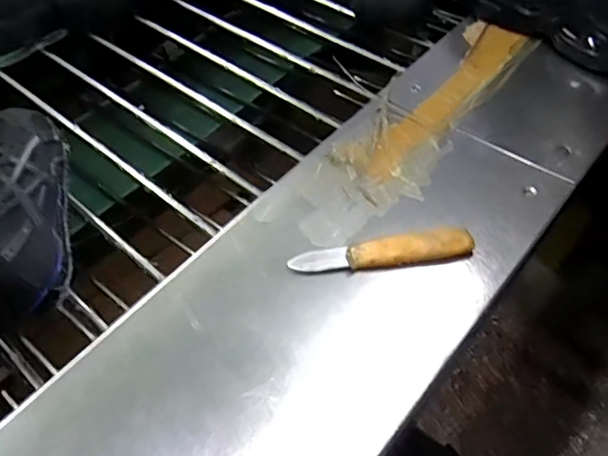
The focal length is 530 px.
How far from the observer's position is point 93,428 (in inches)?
15.81

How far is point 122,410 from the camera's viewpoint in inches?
16.06

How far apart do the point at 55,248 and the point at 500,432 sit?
93.8cm

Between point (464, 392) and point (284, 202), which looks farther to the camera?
point (464, 392)

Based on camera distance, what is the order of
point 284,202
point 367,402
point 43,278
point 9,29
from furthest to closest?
point 9,29
point 284,202
point 43,278
point 367,402

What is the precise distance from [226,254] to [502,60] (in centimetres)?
41.2

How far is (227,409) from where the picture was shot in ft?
1.32

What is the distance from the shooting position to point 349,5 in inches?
31.04

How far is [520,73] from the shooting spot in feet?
2.19

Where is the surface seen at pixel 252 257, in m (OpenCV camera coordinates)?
(-0.047, 0.027, 0.486)

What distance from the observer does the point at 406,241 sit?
47.1 cm

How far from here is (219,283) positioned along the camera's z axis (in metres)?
0.47

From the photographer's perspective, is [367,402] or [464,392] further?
[464,392]

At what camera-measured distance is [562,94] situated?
0.66m

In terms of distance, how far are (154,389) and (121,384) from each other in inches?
1.10

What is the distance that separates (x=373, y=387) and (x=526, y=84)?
46.1 centimetres

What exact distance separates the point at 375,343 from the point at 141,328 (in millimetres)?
192

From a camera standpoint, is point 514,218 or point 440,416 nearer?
point 514,218

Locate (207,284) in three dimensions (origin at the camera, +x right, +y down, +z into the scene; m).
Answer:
(-0.084, 0.050, 0.467)

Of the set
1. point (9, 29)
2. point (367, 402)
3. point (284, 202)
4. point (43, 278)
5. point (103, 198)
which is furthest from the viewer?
point (103, 198)

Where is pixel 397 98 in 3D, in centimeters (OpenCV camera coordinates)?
(10.8, -14.9, 61.3)

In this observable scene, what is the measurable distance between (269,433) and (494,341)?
893 millimetres

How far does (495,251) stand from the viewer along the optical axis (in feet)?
1.56
